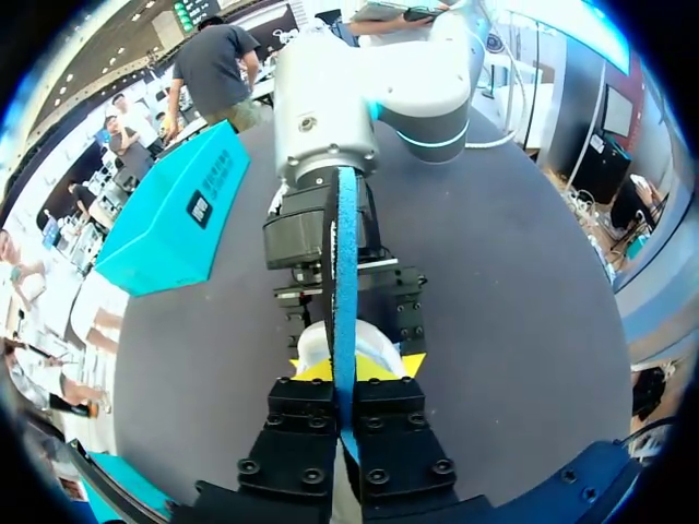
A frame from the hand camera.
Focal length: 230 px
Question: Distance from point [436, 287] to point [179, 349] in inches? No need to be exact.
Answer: 15

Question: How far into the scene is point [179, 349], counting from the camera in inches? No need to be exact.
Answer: 11

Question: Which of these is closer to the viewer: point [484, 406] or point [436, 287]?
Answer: point [484, 406]

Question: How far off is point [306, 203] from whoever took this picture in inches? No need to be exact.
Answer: 6

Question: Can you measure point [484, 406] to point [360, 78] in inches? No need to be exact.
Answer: 14

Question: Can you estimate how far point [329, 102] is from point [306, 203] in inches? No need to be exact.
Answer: 4

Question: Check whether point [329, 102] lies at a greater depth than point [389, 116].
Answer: No.

